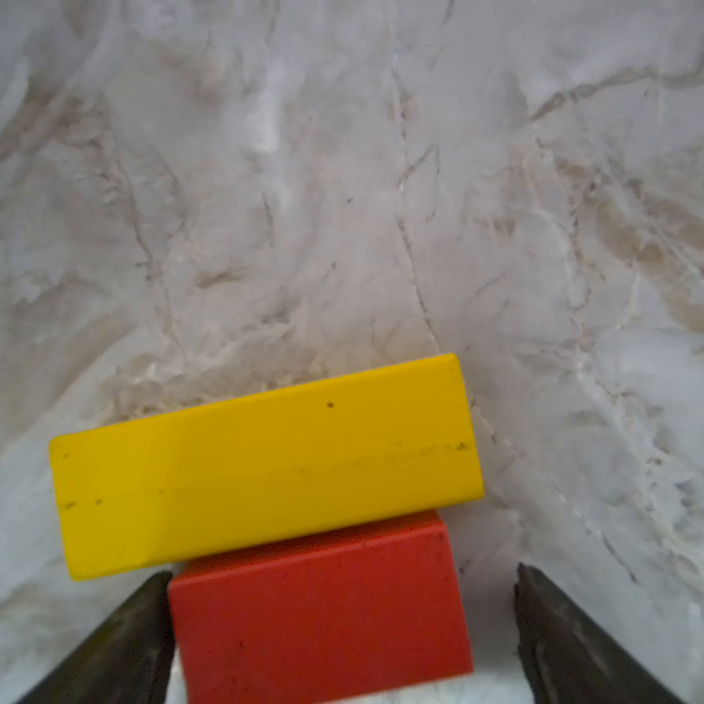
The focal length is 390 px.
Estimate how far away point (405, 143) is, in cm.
10.1
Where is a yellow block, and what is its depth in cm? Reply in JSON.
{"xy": [266, 464], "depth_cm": 8.4}
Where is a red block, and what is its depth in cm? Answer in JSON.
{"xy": [325, 610], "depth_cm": 7.7}
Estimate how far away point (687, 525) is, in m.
0.095
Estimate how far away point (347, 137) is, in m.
0.101
